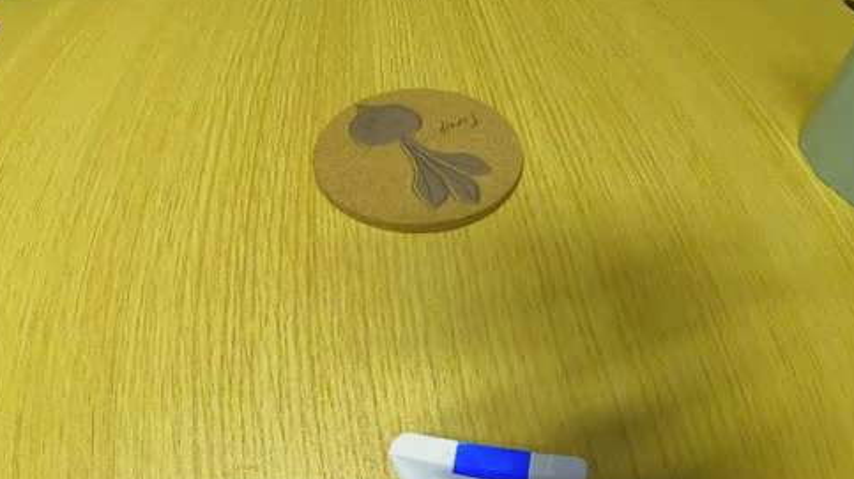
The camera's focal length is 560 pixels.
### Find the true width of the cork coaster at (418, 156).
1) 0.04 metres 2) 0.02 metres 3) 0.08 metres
3

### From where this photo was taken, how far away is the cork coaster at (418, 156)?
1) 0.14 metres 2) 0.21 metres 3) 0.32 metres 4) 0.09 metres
2

